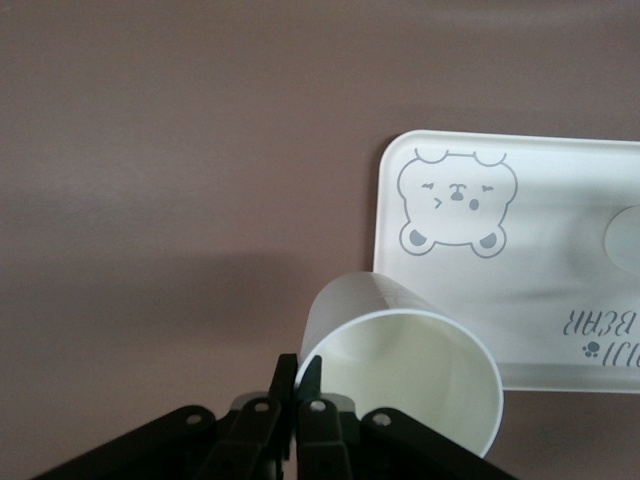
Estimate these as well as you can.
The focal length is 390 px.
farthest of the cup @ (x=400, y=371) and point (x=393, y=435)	the cup @ (x=400, y=371)
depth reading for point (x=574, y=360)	351 mm
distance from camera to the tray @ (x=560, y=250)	337 mm
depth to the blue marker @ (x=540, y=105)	not in frame
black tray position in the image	not found
